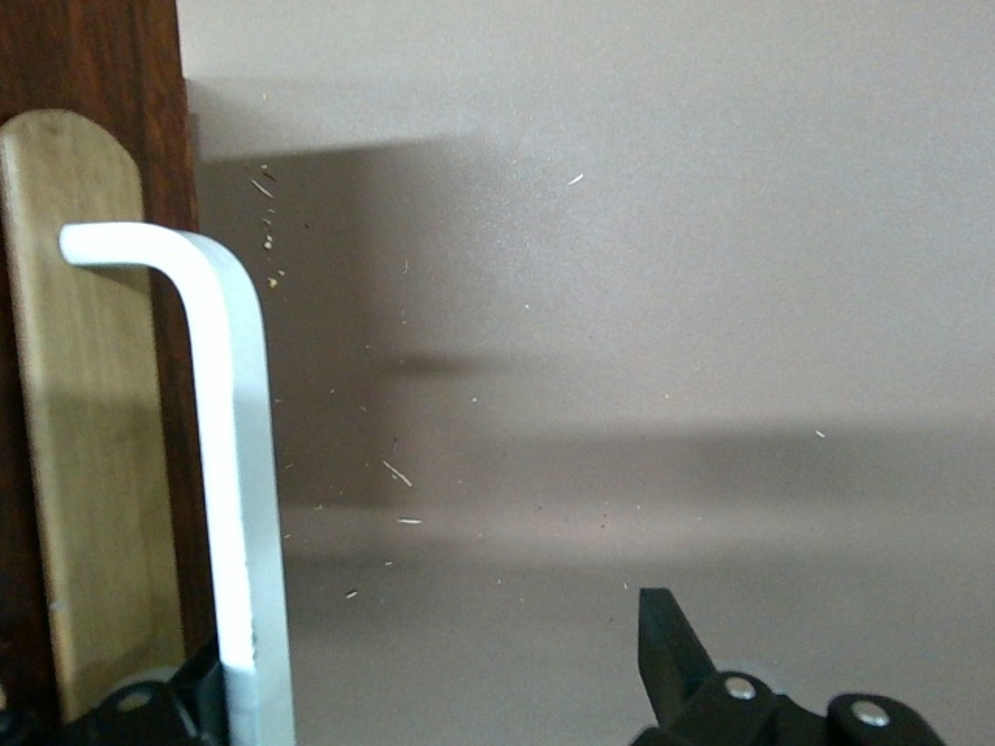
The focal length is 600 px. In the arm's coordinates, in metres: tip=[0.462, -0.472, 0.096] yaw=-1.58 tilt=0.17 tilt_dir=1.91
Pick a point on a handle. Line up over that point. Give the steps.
Handle: at (238, 465)
Where the gripper would land: (517, 484)
Gap right in the picture ≈ -0.029 m
Gap up in the picture ≈ 0.055 m
Picture right, in the arm's axes = (cos(yaw), sin(yaw)) = (cos(-1.58), sin(-1.58)) = (-0.009, -1.000)
Picture up, in the arm's axes = (-sin(yaw), cos(yaw)) = (1.000, -0.009)
Move = gap right × picture right + gap up × picture up = -0.029 × (-0.009, -1.000) + 0.055 × (1.000, -0.009) = (0.055, 0.029) m
Target = tip + move = (0.462, -0.472) + (0.055, 0.029) = (0.517, -0.443) m
Distance to move = √(0.055² + 0.029²) = 0.062 m
Lined up already (within 0.02 m)? 0.062 ≥ 0.02, so no
